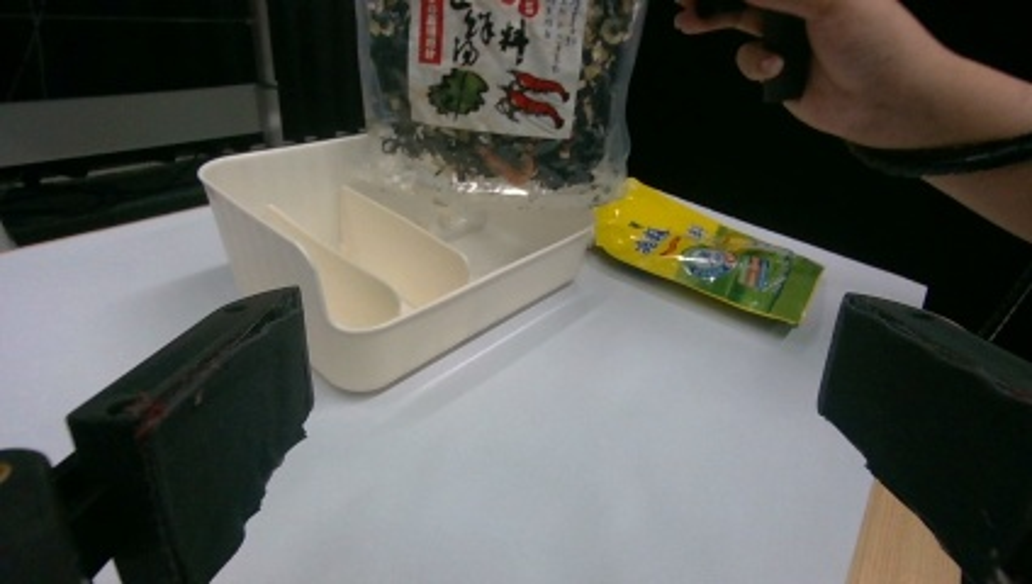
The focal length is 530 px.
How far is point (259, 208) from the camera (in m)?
0.32
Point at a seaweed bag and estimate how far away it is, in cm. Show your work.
Pixel: (495, 76)
Endpoints: (363, 102), (624, 102)
Size in pixels = 624 − 363 = 261 px
Real size ≈ 15.8 cm
Depth = focal length × real size ÷ size in pixels = 530 × 15.8 ÷ 261 = 32.1 cm
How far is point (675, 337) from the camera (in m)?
0.37
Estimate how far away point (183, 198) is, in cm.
179.1
